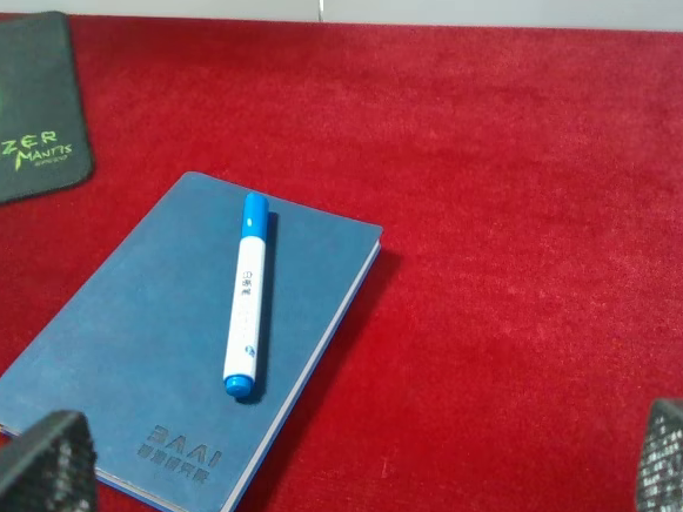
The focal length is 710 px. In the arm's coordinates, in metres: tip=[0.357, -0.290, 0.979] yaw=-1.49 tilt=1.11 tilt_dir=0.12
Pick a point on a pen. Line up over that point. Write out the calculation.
Pen: pixel (241, 352)
Spot straight below the gripper: below the image
Gap right in the image ~ -0.076 m
Gap up in the image ~ 0.166 m
Image right, in the arm's axes = (cos(yaw), sin(yaw)) = (cos(-1.49), sin(-1.49)) = (0.081, -0.997)
Image up, in the arm's axes = (-sin(yaw), cos(yaw)) = (0.997, 0.081)
Move = gap right * image right + gap up * image up = -0.076 * (0.081, -0.997) + 0.166 * (0.997, 0.081) = (0.159, 0.089) m
New position = tip + move = (0.357, -0.290) + (0.159, 0.089) = (0.516, -0.201) m
Distance to move = sqrt(0.159**2 + 0.089**2) = 0.182 m
Already lined up (within 0.02 m)? 0.182 >= 0.02, so no
